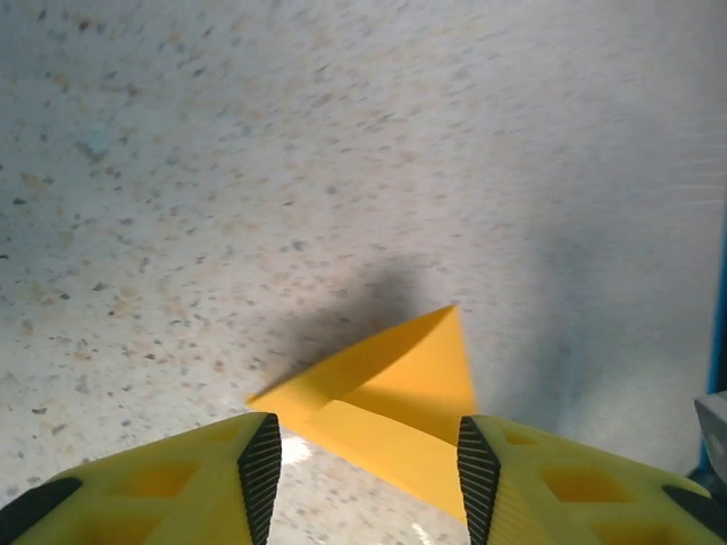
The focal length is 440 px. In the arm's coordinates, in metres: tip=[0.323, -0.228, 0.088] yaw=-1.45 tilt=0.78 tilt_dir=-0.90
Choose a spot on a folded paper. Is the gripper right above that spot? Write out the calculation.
Folded paper: pixel (393, 392)
Where the gripper would land: (224, 352)
Error right in the picture ≈ 0.049 m
Error up in the picture ≈ -0.016 m
Picture right, in the arm's axes = (cos(yaw), sin(yaw)) = (cos(-1.45), sin(-1.45)) = (0.121, -0.993)
Picture up, in the arm's axes = (-sin(yaw), cos(yaw)) = (0.993, 0.121)
Move = error right × picture right + error up × picture up = 0.049 × (0.121, -0.993) + (-0.016) × (0.993, 0.121) = (-0.010, -0.051) m
Goal = tip + move = (0.323, -0.228) + (-0.010, -0.051) = (0.313, -0.279) m
Length of the move = √((-0.010)² + (-0.051)²) = 0.052 m
Lined up (within 0.02 m)? 0.052 ≥ 0.02, so no
